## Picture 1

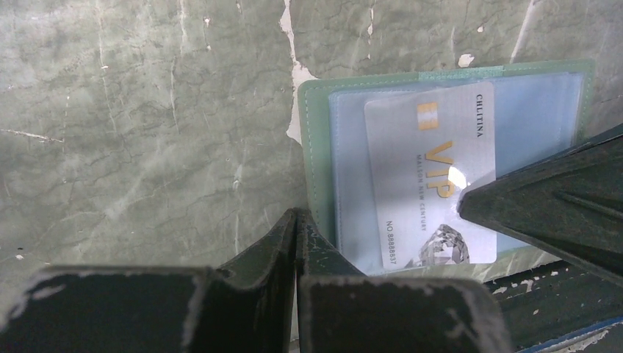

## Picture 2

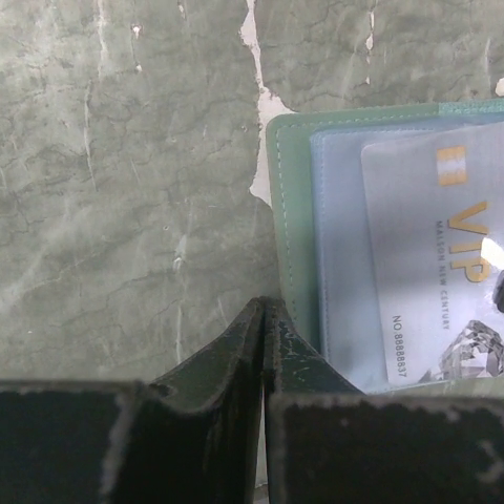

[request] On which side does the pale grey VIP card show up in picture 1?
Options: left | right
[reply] right
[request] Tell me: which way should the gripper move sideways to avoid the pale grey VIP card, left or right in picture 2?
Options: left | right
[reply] left
